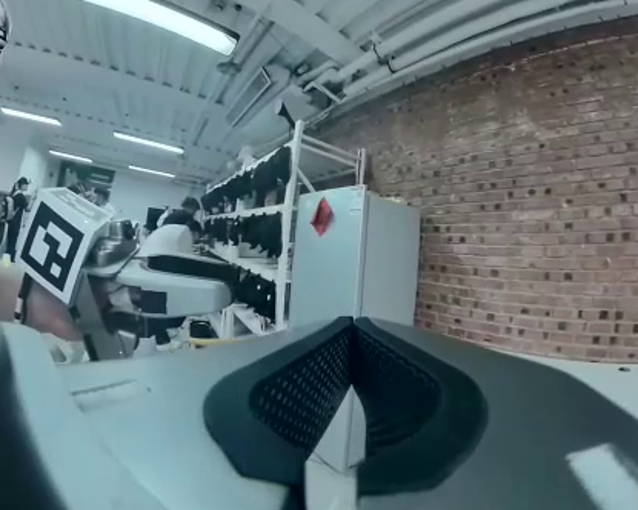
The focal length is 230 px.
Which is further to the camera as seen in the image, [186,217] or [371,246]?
[186,217]

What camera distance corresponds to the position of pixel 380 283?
3.509 feet

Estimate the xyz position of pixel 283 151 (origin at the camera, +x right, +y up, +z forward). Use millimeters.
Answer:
(-228, 613, 1312)

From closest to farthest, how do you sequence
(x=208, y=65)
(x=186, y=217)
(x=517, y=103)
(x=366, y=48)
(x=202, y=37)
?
(x=517, y=103), (x=202, y=37), (x=366, y=48), (x=208, y=65), (x=186, y=217)

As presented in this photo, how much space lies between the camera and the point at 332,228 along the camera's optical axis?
1.08 m

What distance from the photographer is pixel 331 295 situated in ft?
3.55

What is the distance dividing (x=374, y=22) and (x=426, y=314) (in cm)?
206.1

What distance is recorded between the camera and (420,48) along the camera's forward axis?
967mm

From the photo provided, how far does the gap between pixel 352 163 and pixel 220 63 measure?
1.27 m

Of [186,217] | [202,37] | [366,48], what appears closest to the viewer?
[202,37]

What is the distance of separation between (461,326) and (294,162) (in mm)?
1343

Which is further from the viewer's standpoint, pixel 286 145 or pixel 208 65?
pixel 208 65

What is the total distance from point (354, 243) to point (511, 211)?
2.663ft

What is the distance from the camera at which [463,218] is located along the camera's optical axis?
43.72 inches

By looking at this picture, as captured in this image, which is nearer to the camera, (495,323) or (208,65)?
(495,323)

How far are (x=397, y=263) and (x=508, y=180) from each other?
72.8 cm

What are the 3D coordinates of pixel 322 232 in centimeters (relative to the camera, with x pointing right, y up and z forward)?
(1.4, 10.7, 113.6)

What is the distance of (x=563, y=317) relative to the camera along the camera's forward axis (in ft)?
2.35

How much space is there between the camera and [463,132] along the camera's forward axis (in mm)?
1065

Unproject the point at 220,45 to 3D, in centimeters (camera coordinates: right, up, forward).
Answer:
(-73.7, 135.3, 115.2)

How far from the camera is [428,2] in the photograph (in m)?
0.84

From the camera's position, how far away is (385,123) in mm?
1545

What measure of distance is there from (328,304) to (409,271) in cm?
49.4
